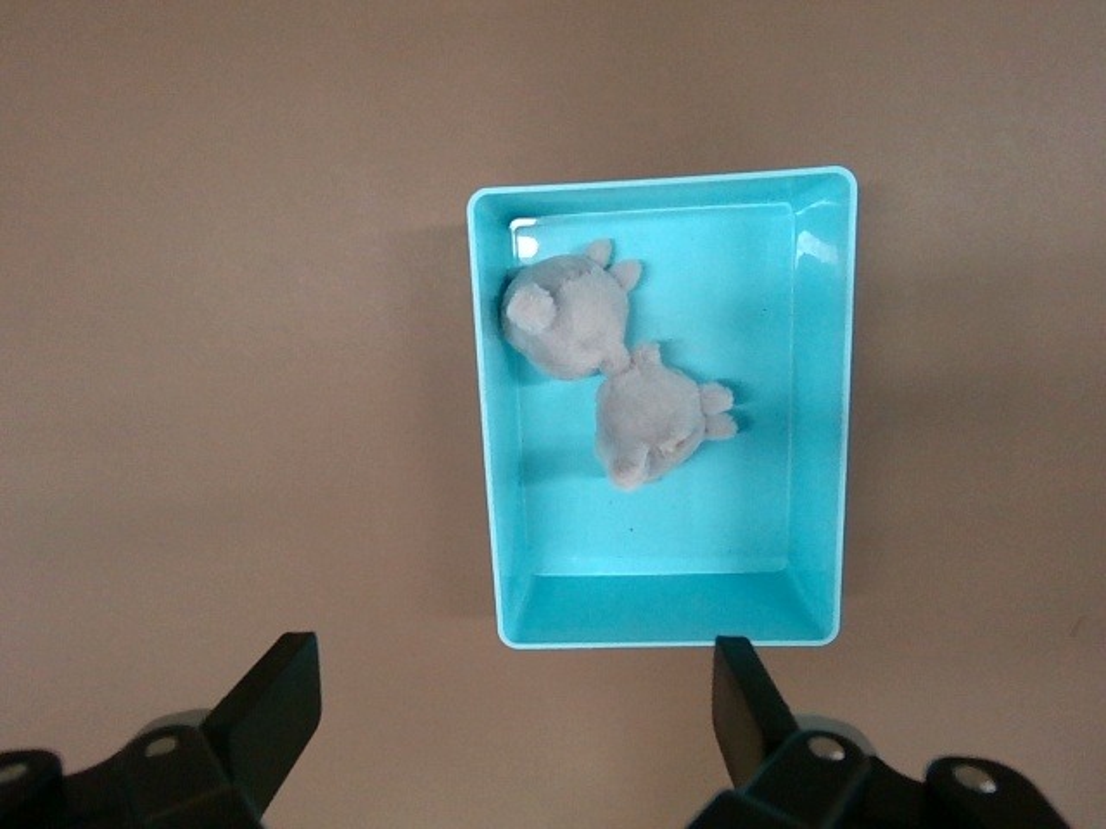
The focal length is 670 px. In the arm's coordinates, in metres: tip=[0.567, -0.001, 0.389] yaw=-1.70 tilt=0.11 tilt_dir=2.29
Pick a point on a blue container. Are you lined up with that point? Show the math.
Blue container: pixel (728, 544)
Where the gripper would land: (581, 415)
Offset right in the picture: about 0.123 m
Offset up in the picture: about -0.113 m
Picture right, in the arm's axes = (cos(yaw), sin(yaw)) = (cos(-1.70), sin(-1.70)) = (-0.129, -0.992)
Picture up, in the arm's axes = (-sin(yaw), cos(yaw)) = (0.992, -0.129)
Move = offset right * picture right + offset up * picture up = 0.123 * (-0.129, -0.992) + (-0.113) * (0.992, -0.129) = (-0.128, -0.107) m
Goal = tip + move = (0.567, -0.001) + (-0.128, -0.107) = (0.439, -0.108) m
Distance to move = sqrt((-0.128)^2 + (-0.107)^2) = 0.167 m
Lined up (within 0.02 m)? 0.167 >= 0.02, so no
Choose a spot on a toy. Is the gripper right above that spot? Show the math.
Toy: pixel (565, 306)
Where the gripper would land: (581, 415)
Offset right in the picture: about -0.005 m
Offset up in the picture: about 0.088 m
Picture right, in the arm's axes = (cos(yaw), sin(yaw)) = (cos(-1.70), sin(-1.70)) = (-0.129, -0.992)
Picture up, in the arm's axes = (-sin(yaw), cos(yaw)) = (0.992, -0.129)
Move = offset right * picture right + offset up * picture up = -0.005 * (-0.129, -0.992) + 0.088 * (0.992, -0.129) = (0.088, -0.006) m
Goal = tip + move = (0.567, -0.001) + (0.088, -0.006) = (0.655, -0.007) m
Distance to move = sqrt(0.088^2 + (-0.006)^2) = 0.088 m
Lined up (within 0.02 m)? 0.088 >= 0.02, so no
